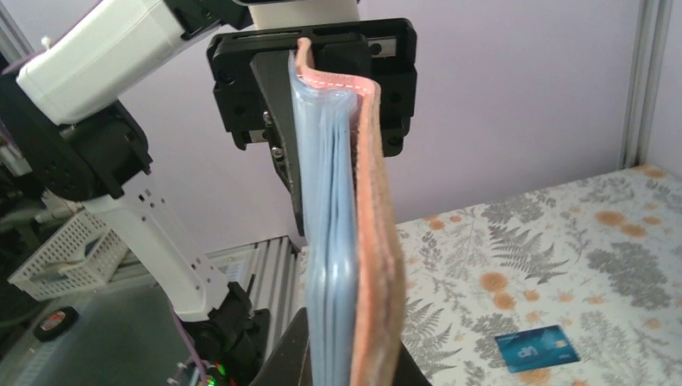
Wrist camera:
What's the z-distance of the surface at (337, 65) from the camera?
Its depth is about 0.156 m.

need distance the surface at (126, 75) to the surface at (615, 295)
Roughly 0.631 m in a straight line.

which is nearer, the surface at (444, 17) or the surface at (615, 295)
It looks like the surface at (615, 295) is nearer.

In this image, which is closer: the surface at (177, 271) or the surface at (362, 85)?
Closer: the surface at (362, 85)

Give the depth of the surface at (126, 75) relative to the camera.
It's 0.293 m away.

